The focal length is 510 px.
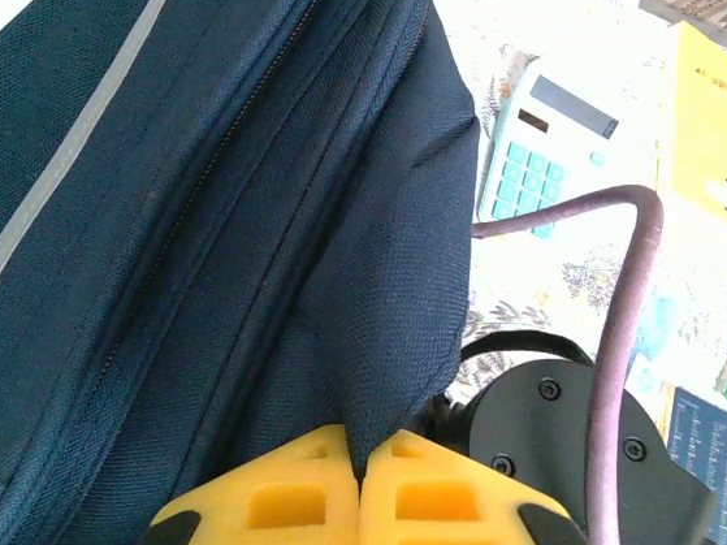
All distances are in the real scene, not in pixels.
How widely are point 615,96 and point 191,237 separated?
53.8 centimetres

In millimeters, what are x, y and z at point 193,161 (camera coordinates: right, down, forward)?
(-35, -23, 102)

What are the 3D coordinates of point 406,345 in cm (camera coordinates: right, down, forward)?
(0.7, 1.2, 8.1)

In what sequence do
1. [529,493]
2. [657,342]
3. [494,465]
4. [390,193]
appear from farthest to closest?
[657,342] > [494,465] > [390,193] > [529,493]

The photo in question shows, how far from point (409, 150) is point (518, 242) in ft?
1.186

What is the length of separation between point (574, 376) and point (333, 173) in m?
0.100

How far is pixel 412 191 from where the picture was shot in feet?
0.302

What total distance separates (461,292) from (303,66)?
0.186 feet

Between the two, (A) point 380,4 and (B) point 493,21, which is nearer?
(A) point 380,4

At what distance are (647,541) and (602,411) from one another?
39mm

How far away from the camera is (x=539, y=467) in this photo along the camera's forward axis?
13.9 cm

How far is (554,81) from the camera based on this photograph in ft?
1.399

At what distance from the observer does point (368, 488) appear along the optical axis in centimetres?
7.0

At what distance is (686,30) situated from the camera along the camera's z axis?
1.851 feet

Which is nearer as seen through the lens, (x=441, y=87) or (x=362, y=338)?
(x=362, y=338)

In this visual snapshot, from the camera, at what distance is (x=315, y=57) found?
10.4cm

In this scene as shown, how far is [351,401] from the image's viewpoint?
81 millimetres

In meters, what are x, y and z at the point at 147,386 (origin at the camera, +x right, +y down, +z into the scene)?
(-0.043, 0.023, 0.099)

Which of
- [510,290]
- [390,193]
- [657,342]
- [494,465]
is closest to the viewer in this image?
[390,193]

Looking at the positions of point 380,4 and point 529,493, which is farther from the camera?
point 380,4

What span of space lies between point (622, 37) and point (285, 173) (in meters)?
0.552

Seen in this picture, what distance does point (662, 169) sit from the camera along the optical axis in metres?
0.529

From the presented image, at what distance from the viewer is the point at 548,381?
0.495ft
